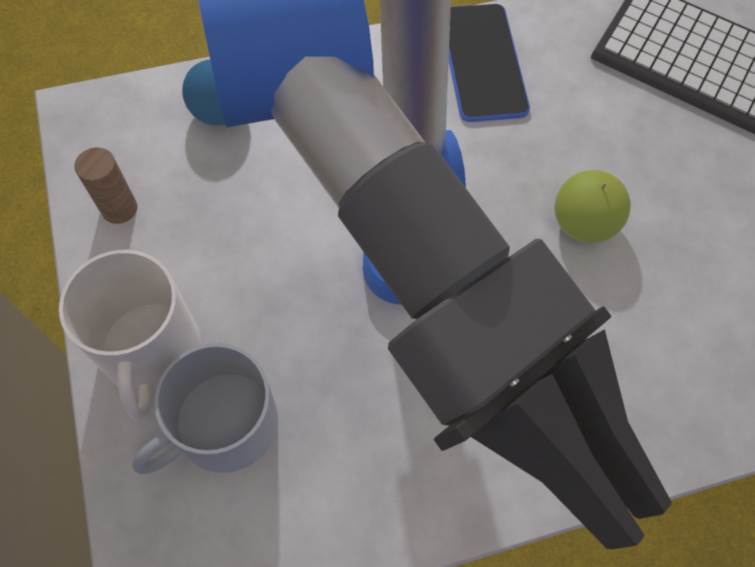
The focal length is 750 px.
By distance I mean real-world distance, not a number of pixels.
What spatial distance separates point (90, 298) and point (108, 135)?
0.230 m

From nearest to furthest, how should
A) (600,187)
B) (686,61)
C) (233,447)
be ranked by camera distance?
(233,447), (600,187), (686,61)

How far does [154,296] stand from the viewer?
0.692 metres

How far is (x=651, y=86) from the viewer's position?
0.838 m

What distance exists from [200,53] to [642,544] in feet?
5.242

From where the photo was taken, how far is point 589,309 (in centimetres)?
30.4

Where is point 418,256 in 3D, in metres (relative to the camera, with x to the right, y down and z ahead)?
(0.015, -0.010, 0.283)

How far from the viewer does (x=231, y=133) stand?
31.36 inches

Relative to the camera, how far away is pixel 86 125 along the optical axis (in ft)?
2.607

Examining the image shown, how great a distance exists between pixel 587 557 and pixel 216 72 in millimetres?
1446

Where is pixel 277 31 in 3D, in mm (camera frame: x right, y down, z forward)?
(-39, -98, 290)

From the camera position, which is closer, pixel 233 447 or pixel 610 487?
pixel 610 487

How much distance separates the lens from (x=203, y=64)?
2.468ft

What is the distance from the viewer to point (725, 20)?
866mm

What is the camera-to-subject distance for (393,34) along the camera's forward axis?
47.1 centimetres

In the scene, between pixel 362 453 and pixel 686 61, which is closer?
pixel 362 453

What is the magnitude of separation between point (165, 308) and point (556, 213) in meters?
0.388
